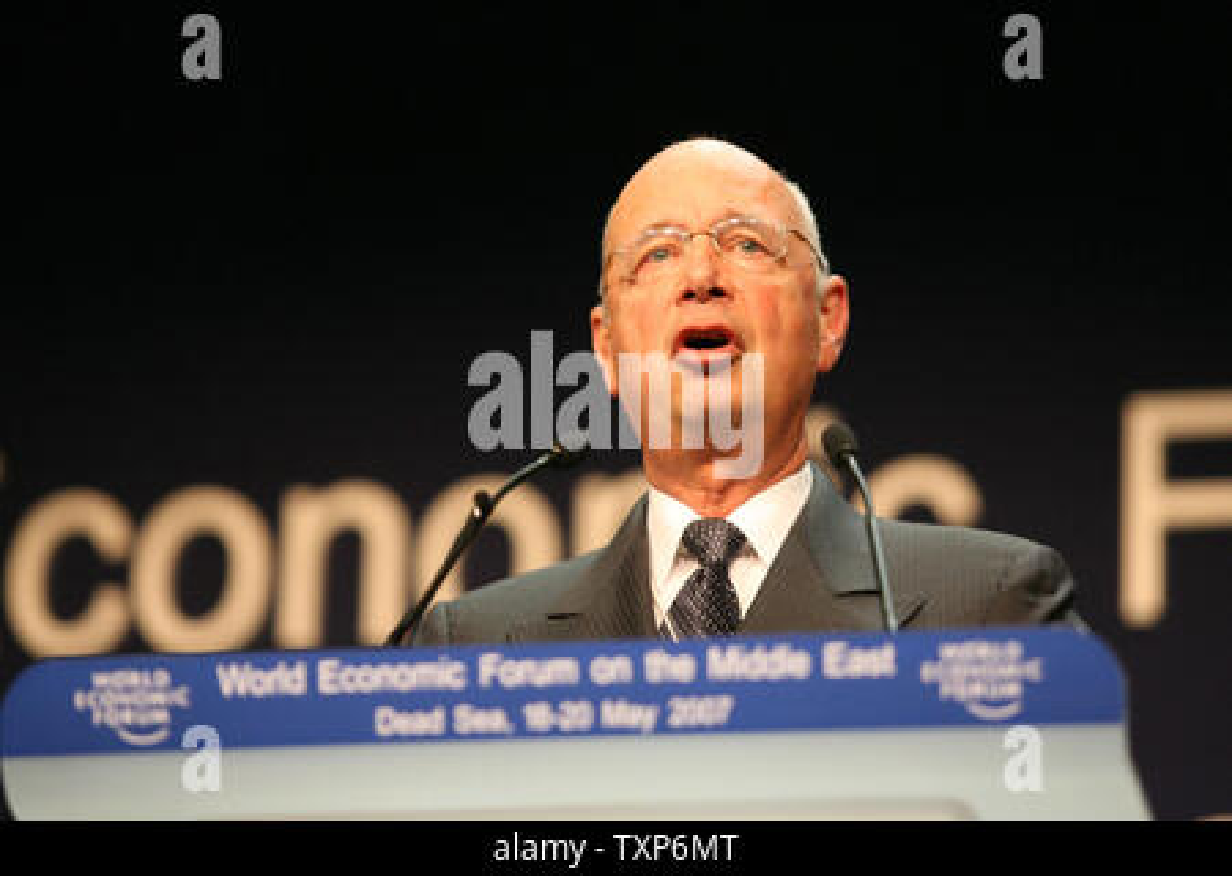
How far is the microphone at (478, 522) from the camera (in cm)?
444.8
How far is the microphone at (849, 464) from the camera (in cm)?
445.2
